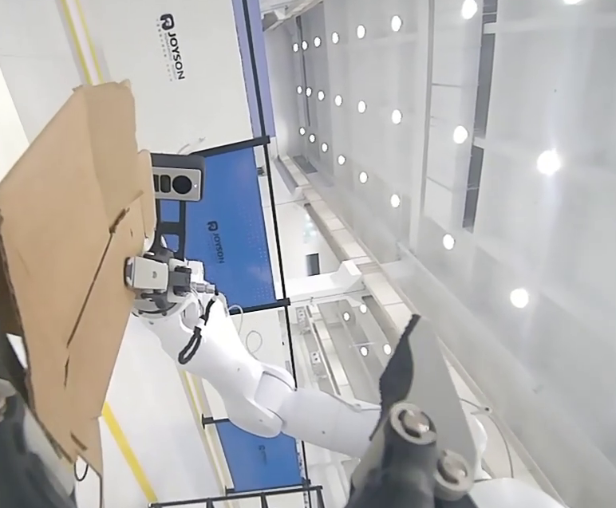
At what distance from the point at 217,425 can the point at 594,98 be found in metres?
4.16

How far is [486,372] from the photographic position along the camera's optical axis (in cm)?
486.2

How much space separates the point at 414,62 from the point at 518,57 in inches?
59.56

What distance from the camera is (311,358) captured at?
233.28 inches

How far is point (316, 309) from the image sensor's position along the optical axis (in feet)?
21.41

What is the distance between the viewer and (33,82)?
1749mm

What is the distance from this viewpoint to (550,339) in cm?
410.8

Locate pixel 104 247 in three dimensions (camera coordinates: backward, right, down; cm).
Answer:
(-18.3, -10.4, -0.5)

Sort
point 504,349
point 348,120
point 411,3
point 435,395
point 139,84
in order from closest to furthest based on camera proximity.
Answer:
point 435,395
point 139,84
point 504,349
point 411,3
point 348,120

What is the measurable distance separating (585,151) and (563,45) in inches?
33.65

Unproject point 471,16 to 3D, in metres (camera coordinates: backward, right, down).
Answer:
(-4.455, 1.609, -2.365)

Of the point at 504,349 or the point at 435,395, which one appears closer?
the point at 435,395

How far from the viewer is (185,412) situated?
334.0 centimetres

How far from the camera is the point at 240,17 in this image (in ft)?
8.81

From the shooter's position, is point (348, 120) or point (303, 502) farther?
point (348, 120)

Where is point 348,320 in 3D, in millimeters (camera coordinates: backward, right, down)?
(-6437, 643, 1085)

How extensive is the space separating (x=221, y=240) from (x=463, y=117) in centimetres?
315.0

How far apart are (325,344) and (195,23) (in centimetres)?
473.6

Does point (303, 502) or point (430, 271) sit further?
point (430, 271)

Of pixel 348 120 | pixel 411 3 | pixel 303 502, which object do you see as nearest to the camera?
pixel 303 502

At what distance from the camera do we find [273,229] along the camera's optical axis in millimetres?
3247

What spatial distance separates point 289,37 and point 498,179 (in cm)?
420.7

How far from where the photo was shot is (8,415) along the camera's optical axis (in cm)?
6.2
